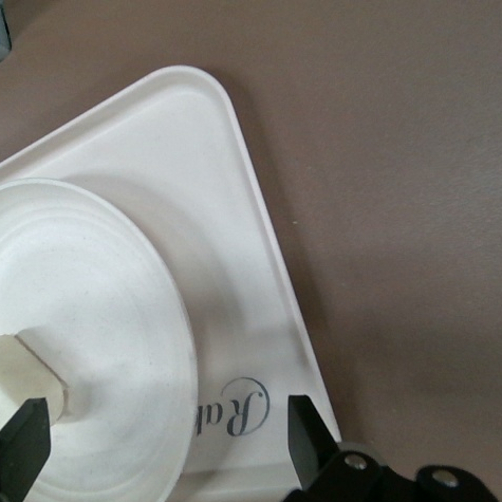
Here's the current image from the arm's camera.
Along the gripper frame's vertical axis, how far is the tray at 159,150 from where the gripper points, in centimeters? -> up: 10.8 cm
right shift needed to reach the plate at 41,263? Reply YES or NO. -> NO
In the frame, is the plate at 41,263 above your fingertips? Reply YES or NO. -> YES
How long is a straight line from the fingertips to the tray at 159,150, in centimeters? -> about 12.7 cm
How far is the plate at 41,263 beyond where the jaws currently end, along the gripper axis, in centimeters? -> about 9.9 cm
